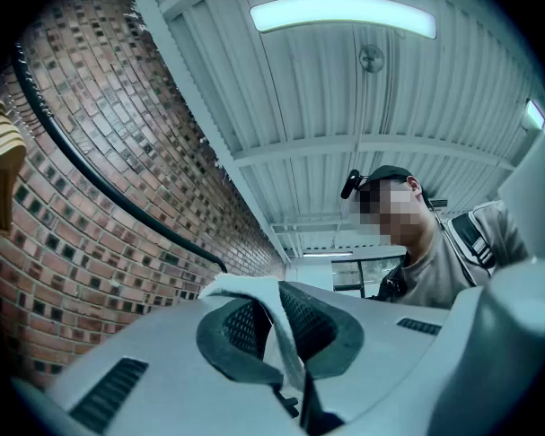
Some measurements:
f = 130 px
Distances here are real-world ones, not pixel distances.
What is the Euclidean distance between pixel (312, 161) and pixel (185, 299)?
186.0 centimetres
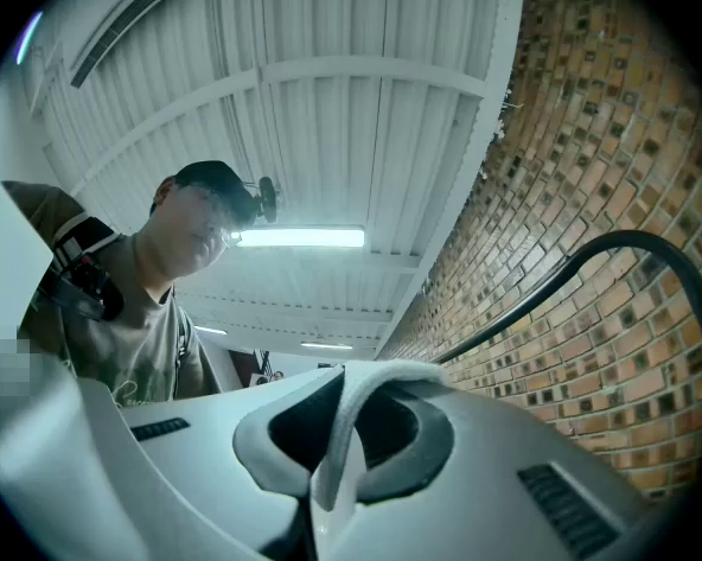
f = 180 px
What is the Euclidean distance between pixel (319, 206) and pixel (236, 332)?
470.1 centimetres
